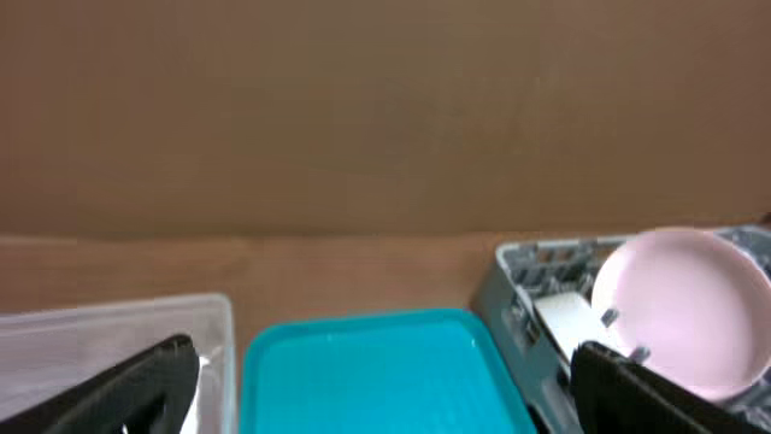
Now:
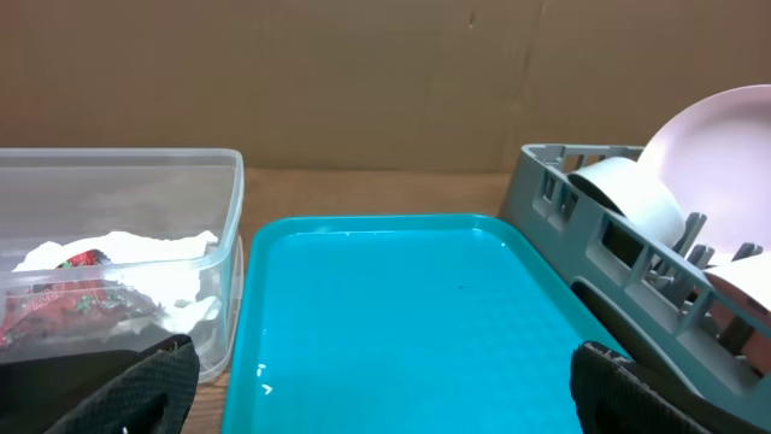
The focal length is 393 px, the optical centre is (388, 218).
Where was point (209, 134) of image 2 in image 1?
[199, 206]
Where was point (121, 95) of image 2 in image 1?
[110, 176]
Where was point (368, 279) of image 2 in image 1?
[348, 396]
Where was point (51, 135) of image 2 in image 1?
[43, 208]
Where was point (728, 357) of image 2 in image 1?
out of view
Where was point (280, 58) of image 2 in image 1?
[267, 143]
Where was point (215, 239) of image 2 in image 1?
[211, 368]
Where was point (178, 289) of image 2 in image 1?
out of view
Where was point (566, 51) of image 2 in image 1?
[553, 132]
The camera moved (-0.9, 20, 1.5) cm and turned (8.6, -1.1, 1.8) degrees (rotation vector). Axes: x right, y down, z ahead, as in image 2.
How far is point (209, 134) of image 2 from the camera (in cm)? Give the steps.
In image 1: (199, 206)
Lens distortion: small
Corrected for the turn = (199, 206) rotated by (-8.6, 1.1, -1.8) degrees = (207, 271)
Disparity in y = 271 - 134 = 137 px
Pixels from centre = 271 - 218 = 53 px
Depth = (focal length * move down - pixels from centre * move ahead) / disparity = (393 * 20 - 53 * 1.5) / 137 = (7860 - 79.5) / 137 = 7780.5 / 137 = 56.8 cm
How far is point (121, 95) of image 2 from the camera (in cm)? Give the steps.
In image 1: (110, 176)
Lens distortion: small
Corrected for the turn = (110, 176) rotated by (-8.6, 1.1, -1.8) degrees = (122, 244)
Disparity in y = 244 - 95 = 149 px
Pixels from centre = 244 - 218 = 26 px
Depth = (focal length * move down - pixels from centre * move ahead) / disparity = (393 * 20 - 26 * 1.5) / 149 = (7860 - 39) / 149 = 7821 / 149 = 52.5 cm
